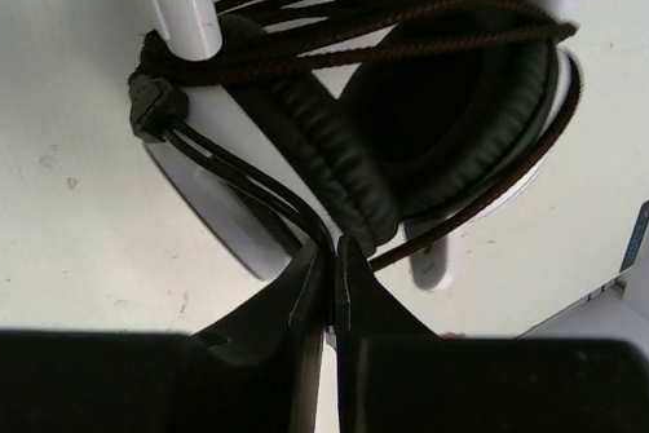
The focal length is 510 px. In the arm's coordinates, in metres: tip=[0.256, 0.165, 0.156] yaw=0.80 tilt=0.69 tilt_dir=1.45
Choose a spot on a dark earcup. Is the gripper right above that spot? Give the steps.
Dark earcup: pixel (295, 111)
Going straight down, the gripper lands at: (187, 104)
Offset right in the picture ≈ 0.000 m
Offset up in the picture ≈ 0.035 m
Picture right, in the arm's axes = (cos(yaw), sin(yaw)) = (cos(0.80), sin(0.80)) = (0.697, 0.717)
Picture up, in the arm's axes = (-sin(yaw), cos(yaw)) = (-0.717, 0.697)
Move = offset right × picture right + offset up × picture up = 0.000 × (0.697, 0.717) + 0.035 × (-0.717, 0.697) = (-0.025, 0.024) m
Goal = tip + move = (0.256, 0.165) + (-0.025, 0.024) = (0.231, 0.189) m
Distance to move = √((-0.025)² + 0.024²) = 0.035 m
Lined up (within 0.02 m)? 0.035 ≥ 0.02, so no
